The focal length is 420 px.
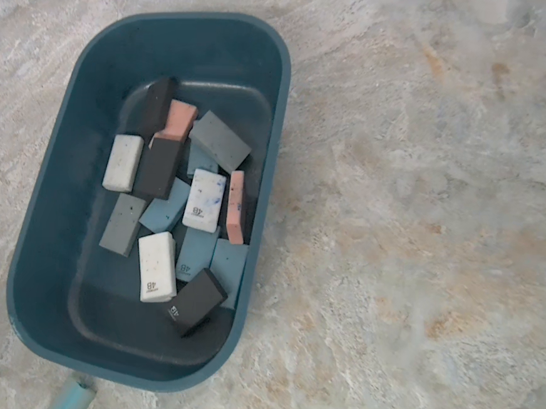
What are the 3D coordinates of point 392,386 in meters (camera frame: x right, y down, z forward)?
(0.073, 0.109, 0.280)

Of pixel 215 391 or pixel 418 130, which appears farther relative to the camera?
pixel 418 130

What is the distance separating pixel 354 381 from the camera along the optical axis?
0.282 metres

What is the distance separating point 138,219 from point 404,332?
0.660 ft

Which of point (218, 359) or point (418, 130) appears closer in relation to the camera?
point (218, 359)

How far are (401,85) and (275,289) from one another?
6.93 inches

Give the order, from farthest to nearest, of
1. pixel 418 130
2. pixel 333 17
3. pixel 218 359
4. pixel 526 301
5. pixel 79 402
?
pixel 333 17 → pixel 418 130 → pixel 526 301 → pixel 79 402 → pixel 218 359

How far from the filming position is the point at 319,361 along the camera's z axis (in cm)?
28.7

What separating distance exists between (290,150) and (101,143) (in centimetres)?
15.4

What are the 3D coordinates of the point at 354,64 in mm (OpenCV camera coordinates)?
(60, -103, 364)

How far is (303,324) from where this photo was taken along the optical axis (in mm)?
296

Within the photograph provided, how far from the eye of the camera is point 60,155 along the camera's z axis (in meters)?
0.290

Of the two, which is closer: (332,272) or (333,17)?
(332,272)

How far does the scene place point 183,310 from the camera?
0.286 metres

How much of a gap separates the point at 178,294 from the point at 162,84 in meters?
0.168

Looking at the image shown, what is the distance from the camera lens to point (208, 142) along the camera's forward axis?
32.1 centimetres

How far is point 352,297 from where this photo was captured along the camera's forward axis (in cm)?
30.0

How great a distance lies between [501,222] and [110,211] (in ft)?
0.921

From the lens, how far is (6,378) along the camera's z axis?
29.2cm

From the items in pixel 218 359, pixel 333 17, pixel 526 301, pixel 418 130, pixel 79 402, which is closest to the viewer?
pixel 218 359

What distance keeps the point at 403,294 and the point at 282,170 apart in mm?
119

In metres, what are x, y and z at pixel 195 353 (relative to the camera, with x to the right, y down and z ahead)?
(-0.056, 0.099, 0.288)

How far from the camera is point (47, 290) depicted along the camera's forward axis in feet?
0.924
